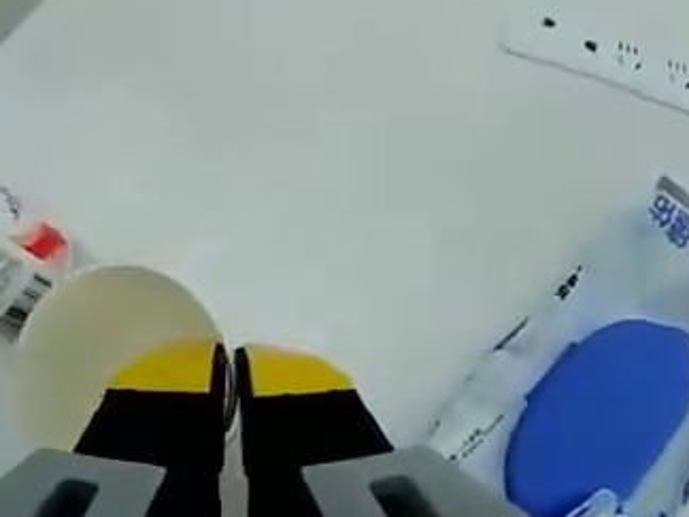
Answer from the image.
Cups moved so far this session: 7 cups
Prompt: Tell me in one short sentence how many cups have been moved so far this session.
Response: So far, 7 cups have been moved.

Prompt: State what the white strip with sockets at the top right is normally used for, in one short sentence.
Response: It is used to supply electricity to several plugged-in devices.

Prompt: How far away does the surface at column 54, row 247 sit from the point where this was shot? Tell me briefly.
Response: Estimated at 0.135 meters.

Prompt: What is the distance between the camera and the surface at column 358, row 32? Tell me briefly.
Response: The camera is 0.264 meters from the surface at column 358, row 32.

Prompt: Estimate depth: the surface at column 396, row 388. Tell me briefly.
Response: Somewhere near 0.184 meters.

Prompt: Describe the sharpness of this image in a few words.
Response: Soft and slightly blurry

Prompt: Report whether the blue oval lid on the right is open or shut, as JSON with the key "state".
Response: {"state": "shut"}

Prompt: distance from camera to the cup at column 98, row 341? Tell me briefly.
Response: I'd estimate 0.128 meters.

